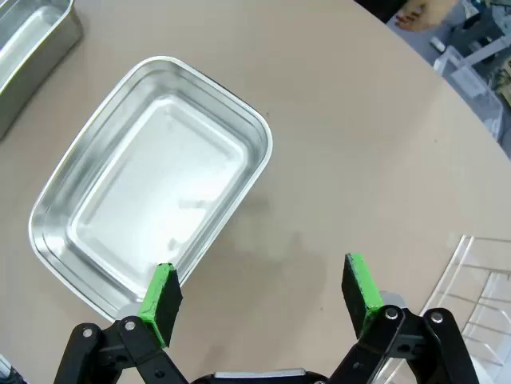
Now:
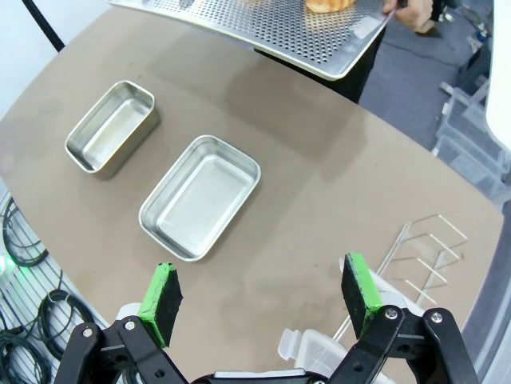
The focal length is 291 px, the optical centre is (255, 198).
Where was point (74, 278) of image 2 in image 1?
out of view
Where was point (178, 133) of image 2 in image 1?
[110, 55]
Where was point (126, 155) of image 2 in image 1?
[21, 100]
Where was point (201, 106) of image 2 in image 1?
[155, 11]
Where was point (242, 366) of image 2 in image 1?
out of view
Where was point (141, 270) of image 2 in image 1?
[54, 310]
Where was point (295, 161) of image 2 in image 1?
[321, 118]
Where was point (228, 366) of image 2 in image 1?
out of view
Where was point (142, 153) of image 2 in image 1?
[47, 94]
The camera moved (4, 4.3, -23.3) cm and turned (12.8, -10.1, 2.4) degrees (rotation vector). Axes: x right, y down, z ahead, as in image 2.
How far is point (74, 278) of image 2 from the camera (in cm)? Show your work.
Match in image 1: out of view, so can't triangulate
Estimated depth ≈ 44.8 cm
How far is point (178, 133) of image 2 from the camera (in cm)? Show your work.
Match in image 1: (110, 55)
Lens distortion: too large to triangulate
Estimated depth ≈ 52.5 cm
